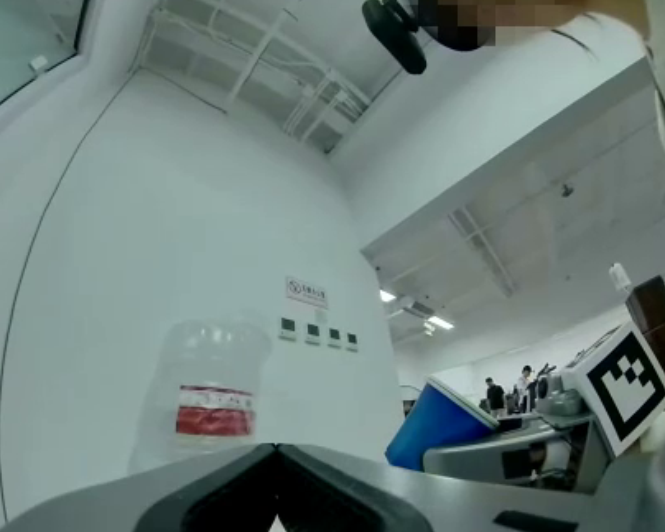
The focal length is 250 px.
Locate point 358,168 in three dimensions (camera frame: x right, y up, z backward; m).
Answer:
(0.241, 0.875, -2.267)

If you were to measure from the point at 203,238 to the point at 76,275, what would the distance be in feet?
1.646

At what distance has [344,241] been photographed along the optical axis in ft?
5.942

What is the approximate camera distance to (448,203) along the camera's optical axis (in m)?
1.597

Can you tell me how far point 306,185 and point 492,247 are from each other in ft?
13.094

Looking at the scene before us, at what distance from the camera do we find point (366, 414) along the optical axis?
3.577ft

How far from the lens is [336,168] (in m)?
2.505

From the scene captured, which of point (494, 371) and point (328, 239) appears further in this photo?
point (494, 371)

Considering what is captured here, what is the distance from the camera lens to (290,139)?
85.43 inches

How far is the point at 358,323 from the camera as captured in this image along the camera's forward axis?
4.653ft

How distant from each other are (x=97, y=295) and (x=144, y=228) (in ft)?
1.054

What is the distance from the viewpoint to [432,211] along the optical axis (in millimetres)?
1649

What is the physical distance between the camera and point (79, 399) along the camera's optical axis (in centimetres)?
36.2

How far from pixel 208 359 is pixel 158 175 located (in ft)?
3.017

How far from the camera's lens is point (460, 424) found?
15.6 centimetres

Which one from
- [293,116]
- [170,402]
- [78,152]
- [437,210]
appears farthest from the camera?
[293,116]

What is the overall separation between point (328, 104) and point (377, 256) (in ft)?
4.573

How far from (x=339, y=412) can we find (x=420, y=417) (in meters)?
0.951

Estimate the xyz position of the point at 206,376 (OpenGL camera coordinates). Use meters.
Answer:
(-0.266, -0.231, -0.446)

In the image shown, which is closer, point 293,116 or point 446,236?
point 293,116

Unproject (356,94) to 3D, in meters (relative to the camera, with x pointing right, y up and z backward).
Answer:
(0.252, 1.518, -2.100)

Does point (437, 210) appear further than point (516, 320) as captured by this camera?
No

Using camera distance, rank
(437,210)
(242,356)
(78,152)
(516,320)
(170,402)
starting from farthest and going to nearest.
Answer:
1. (516,320)
2. (437,210)
3. (78,152)
4. (242,356)
5. (170,402)
